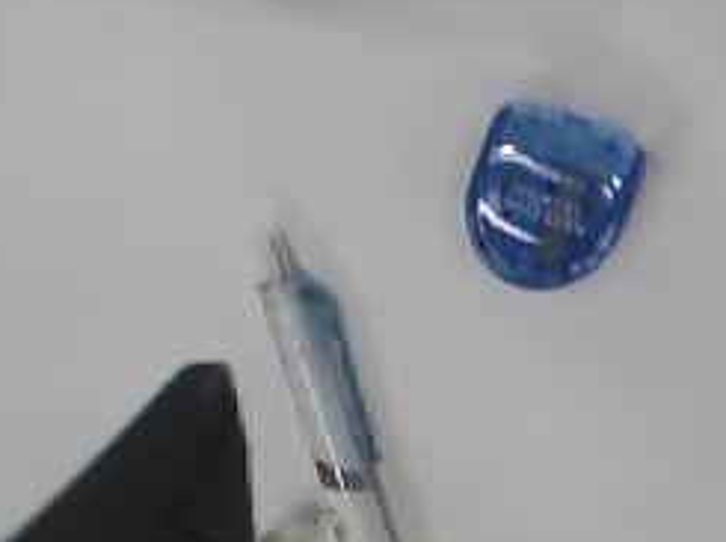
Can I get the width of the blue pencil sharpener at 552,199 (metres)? To fit around the blue pencil sharpener at 552,199, the fingers should spread 0.037 metres.
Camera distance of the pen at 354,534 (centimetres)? The range from the camera to the pen at 354,534 is 33.4 centimetres.
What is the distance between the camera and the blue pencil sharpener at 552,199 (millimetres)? The blue pencil sharpener at 552,199 appears at a camera distance of 324 millimetres.
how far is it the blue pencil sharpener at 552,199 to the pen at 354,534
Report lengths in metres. Going straight from the blue pencil sharpener at 552,199 to the pen at 354,534 covers 0.090 metres.
